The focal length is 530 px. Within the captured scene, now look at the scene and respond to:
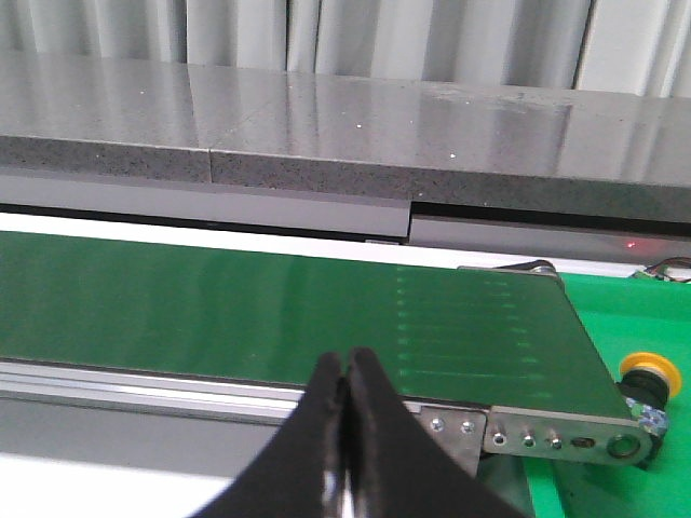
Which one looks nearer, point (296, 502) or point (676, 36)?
point (296, 502)

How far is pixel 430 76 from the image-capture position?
1.11 metres

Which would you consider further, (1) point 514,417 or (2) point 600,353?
(2) point 600,353

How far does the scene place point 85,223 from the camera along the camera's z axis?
601 millimetres

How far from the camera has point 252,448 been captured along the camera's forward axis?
1.095 feet

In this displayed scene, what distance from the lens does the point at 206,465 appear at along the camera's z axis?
1.049 feet

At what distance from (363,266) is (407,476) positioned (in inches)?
13.22

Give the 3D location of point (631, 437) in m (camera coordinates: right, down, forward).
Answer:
(0.145, 0.096, 0.268)

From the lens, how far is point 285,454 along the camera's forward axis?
7.4 centimetres

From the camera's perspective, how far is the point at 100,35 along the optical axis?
1125mm

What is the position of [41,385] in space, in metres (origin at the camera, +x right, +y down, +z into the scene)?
(-0.163, 0.076, 0.291)

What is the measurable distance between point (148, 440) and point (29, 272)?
0.15 metres

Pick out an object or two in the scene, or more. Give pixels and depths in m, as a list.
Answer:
- green conveyor belt (269, 308): 0.347 m
- button (650, 372): 0.365 m

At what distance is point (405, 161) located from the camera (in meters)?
0.57

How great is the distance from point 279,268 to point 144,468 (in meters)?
0.16

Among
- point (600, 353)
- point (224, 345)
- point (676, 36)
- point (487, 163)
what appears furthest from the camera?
point (676, 36)

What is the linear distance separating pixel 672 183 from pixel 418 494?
0.59 m

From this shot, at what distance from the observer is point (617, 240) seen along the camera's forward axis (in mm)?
584
